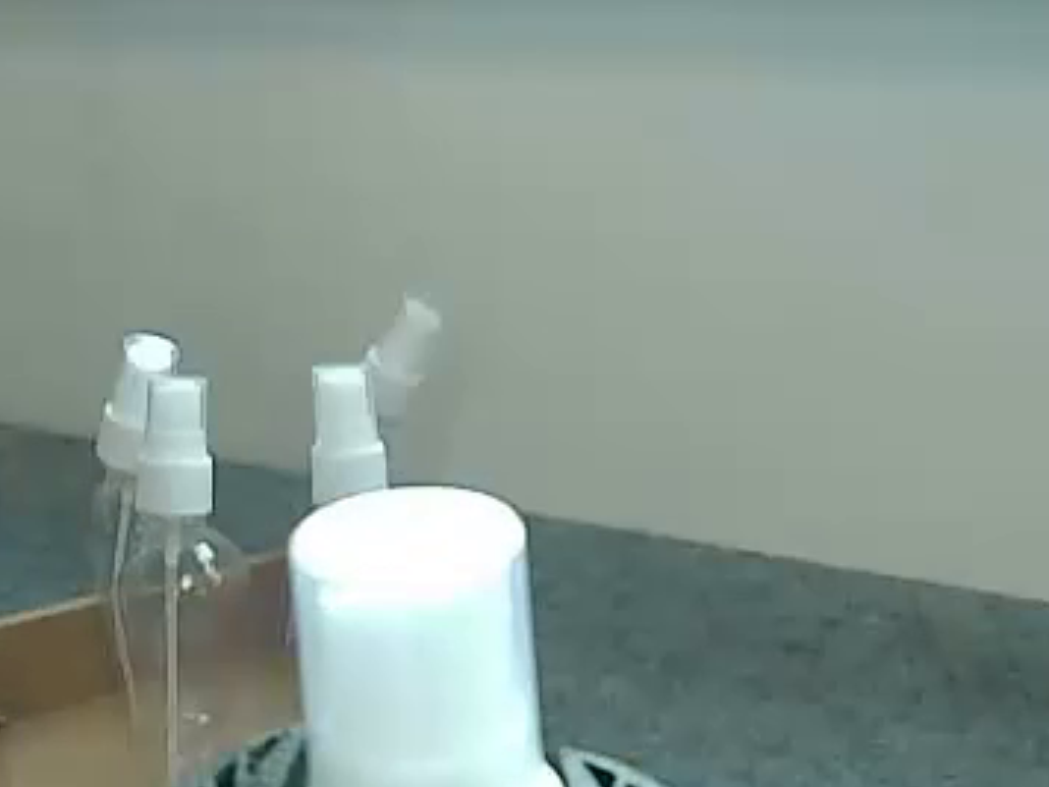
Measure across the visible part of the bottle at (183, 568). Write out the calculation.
Physical size: about 12.2 cm
Edges: (165, 754), (203, 382)
Size in the image = sqrt((203 - 165)^2 + (754 - 382)^2) = 374 px
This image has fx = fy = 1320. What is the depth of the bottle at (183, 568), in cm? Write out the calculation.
Distance = focal length * physical size / size in the image = 1320 * 12.2 / 374 = 43.1 cm
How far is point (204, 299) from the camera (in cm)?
63.6
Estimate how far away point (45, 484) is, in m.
0.666
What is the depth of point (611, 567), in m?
0.559
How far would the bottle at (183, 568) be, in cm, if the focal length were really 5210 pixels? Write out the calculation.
Distance = focal length * physical size / size in the image = 5210 * 12.2 / 374 = 170.0 cm
